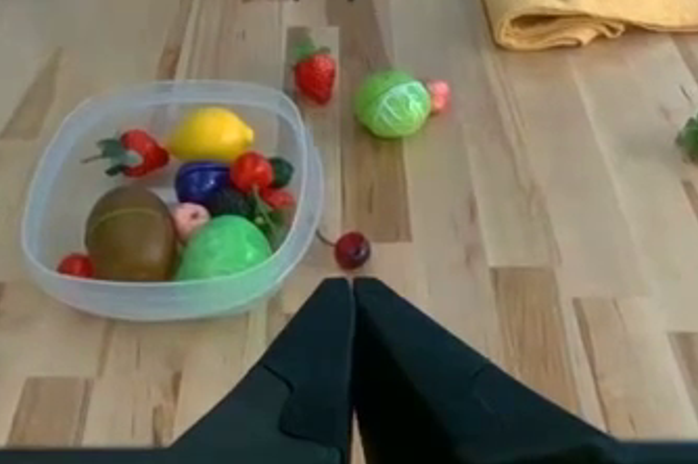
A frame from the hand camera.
### Width of the green ball at x=393, y=107 please. Answer in cm.
around 4.9cm

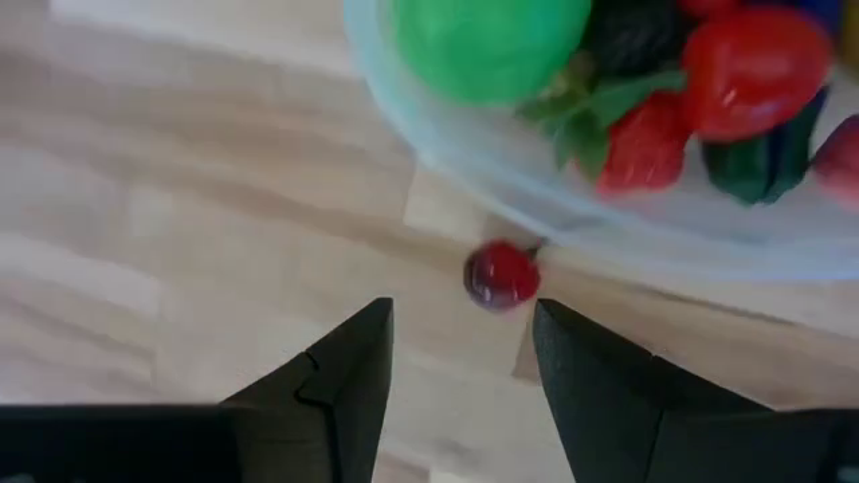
### Width of the red toy strawberry at x=648, y=136 please. Answer in cm.
around 1.7cm

